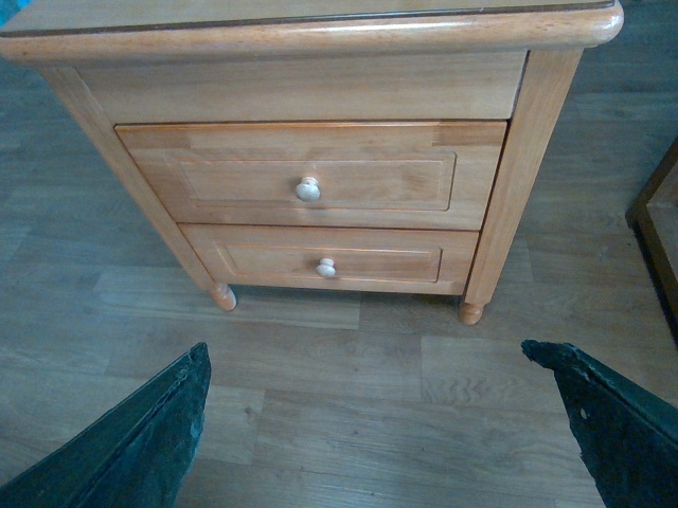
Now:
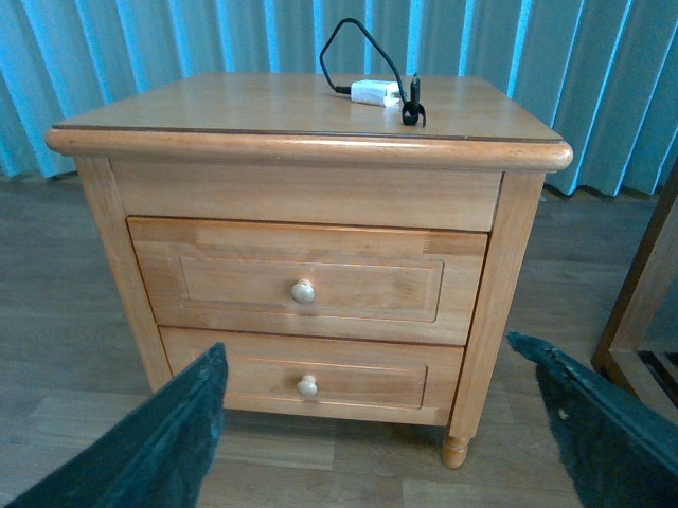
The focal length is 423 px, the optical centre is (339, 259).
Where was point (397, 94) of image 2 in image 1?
out of view
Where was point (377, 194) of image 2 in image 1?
[377, 85]
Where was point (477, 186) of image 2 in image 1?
[495, 68]
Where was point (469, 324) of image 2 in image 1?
[485, 211]
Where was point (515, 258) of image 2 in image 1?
[538, 146]
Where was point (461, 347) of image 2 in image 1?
[476, 232]
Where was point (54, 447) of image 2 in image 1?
[119, 316]
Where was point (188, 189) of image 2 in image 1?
[168, 94]
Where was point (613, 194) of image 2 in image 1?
out of view
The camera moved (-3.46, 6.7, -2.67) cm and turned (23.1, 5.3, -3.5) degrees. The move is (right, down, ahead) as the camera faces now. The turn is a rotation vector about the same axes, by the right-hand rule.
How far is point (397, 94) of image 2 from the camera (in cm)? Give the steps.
In image 1: out of view, so can't triangulate
Depth by eye ≈ 47.5 cm
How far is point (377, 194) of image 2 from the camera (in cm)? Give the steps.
In image 1: (377, 85)
Lens distortion: small
With the camera's turn undone = (377, 85) rotated by (-23.1, -5.3, 3.5) degrees = (341, 266)
Parallax in y = 266 − 194 = 72 px
Pixels from centre = 266 − 259 = 7 px
Depth = (focal length × move down − pixels from centre × move ahead) / parallax = (423 × 6.7 − 7 × (-2.67)) / 72 = (2834.1 − (-18.69)) / 72 = 2852.79 / 72 = 39.6 cm
